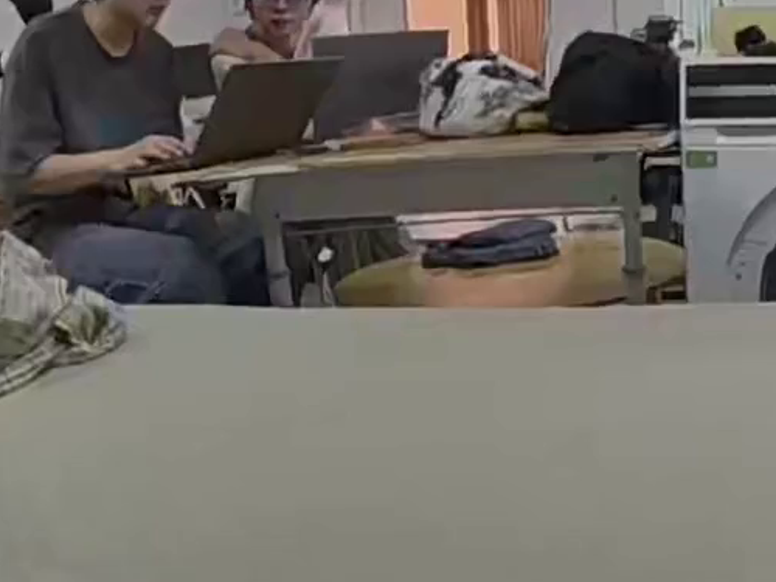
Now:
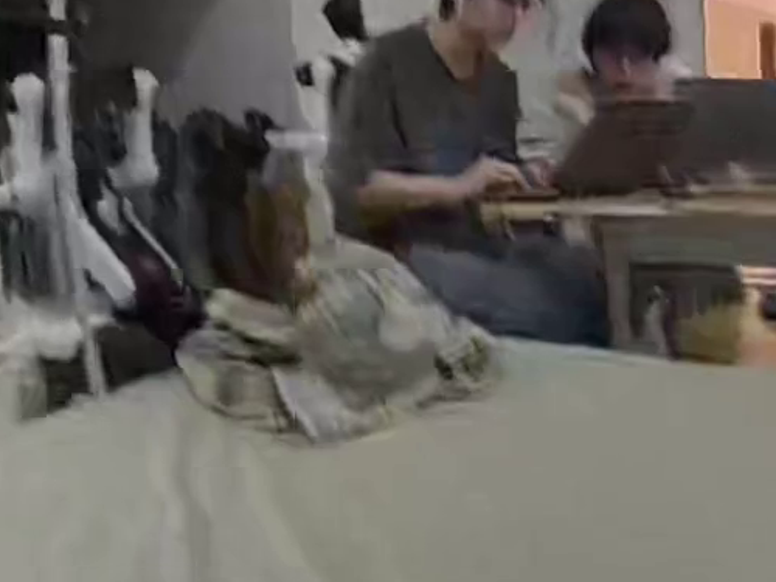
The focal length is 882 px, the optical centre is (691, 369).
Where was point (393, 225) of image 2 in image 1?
[57, 208]
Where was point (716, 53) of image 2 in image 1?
[416, 12]
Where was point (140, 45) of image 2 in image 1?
out of view
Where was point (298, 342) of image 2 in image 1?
out of view
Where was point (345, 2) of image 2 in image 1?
out of view
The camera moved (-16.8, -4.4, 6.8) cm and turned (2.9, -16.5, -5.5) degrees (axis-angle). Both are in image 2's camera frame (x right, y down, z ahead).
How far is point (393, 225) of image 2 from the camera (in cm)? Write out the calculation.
Match in image 1: (57, 208)
Lens distortion: too large to triangulate
Depth by eye ≈ 171.9 cm
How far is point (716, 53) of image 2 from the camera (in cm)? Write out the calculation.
Match in image 1: (416, 12)
Lens distortion: too large to triangulate
Depth by eye ≈ 628.4 cm
